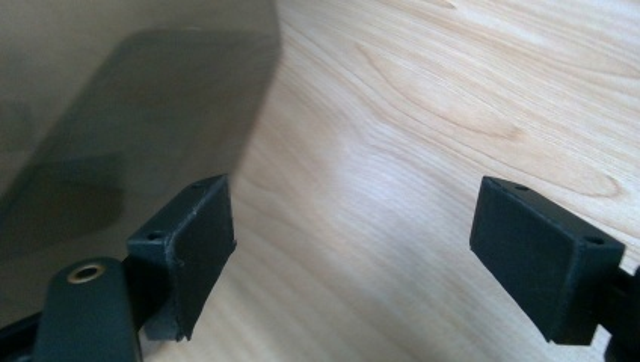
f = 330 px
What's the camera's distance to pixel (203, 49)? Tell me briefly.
Seen from the camera, pixel (203, 49) lies at a depth of 8.2in.
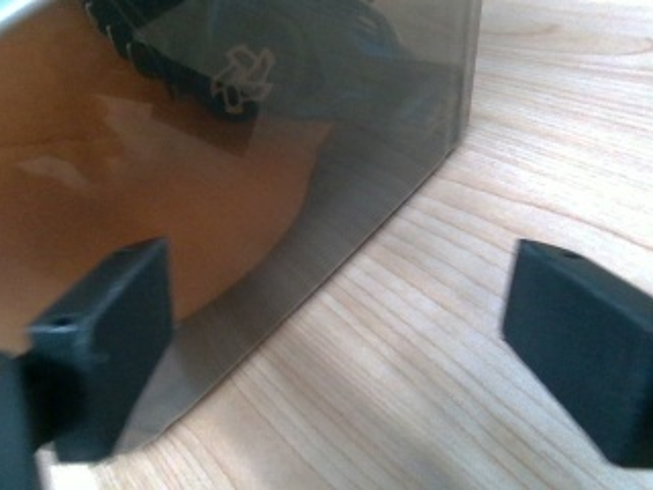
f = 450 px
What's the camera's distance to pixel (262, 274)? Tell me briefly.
Seen from the camera, pixel (262, 274) lies at a depth of 5.5in.
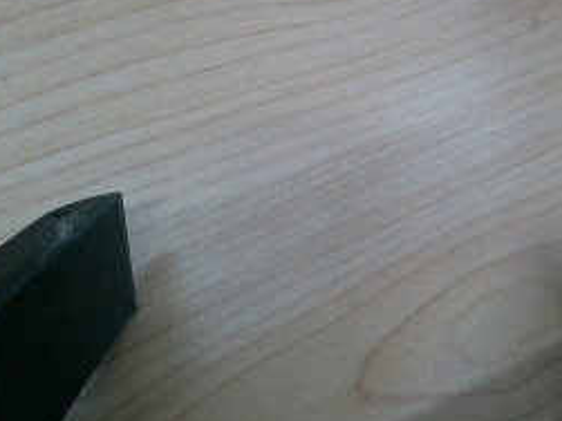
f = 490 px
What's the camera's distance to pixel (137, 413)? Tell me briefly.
Seen from the camera, pixel (137, 413) lies at a depth of 3.6in.
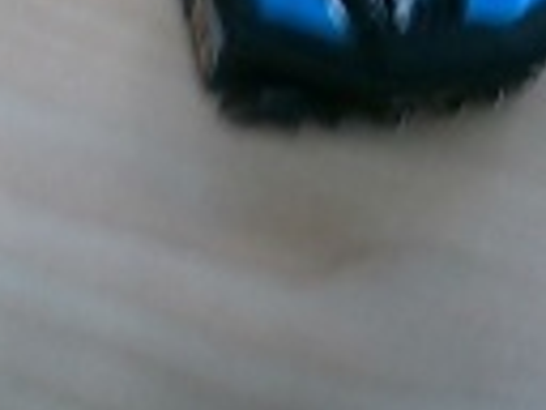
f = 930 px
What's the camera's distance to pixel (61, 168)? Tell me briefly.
Seen from the camera, pixel (61, 168) lies at a depth of 6.5in.
